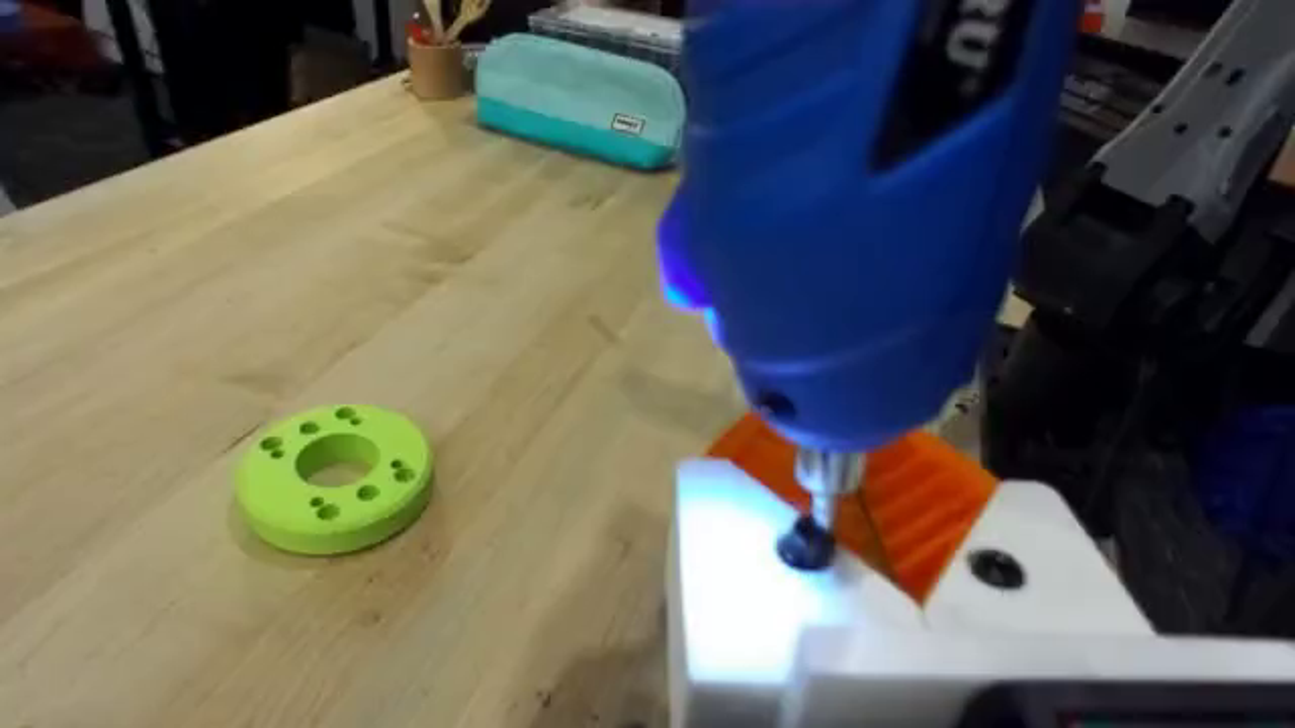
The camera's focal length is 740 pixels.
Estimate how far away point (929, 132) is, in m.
0.070
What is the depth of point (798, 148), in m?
0.074
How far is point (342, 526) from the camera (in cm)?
31.4
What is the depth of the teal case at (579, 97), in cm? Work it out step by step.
Real size: about 9.4 cm
Edge pixels: (566, 148), (592, 48)
Size in pixels = sqrt((592 - 566)^2 + (148 - 48)^2) = 103 px
Distance from the camera = focal length * real size / size in pixels = 740 * 9.4 / 103 = 67.5 cm
